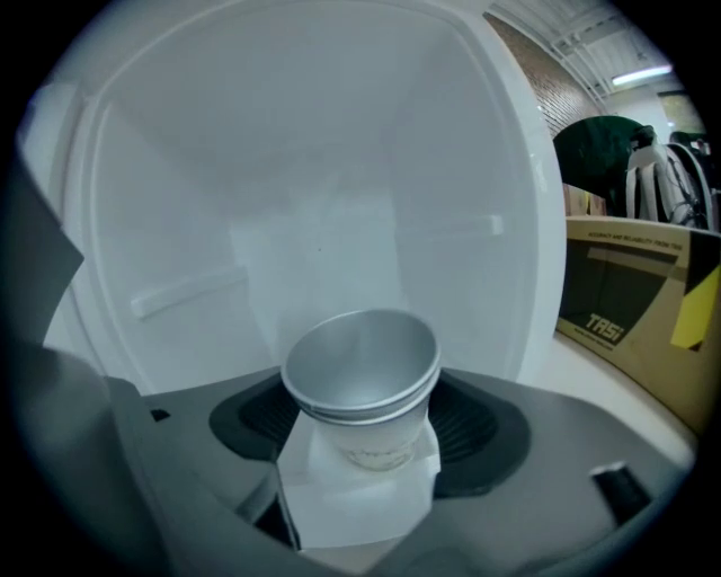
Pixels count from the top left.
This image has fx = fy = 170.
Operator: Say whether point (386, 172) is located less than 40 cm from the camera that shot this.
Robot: Yes.
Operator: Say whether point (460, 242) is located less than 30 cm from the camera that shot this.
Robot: Yes.
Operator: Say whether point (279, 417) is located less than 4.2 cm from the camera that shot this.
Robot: No.
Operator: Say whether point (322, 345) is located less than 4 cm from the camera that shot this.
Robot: No.
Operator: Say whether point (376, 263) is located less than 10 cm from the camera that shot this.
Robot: No.
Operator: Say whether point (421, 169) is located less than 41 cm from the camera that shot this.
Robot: Yes.
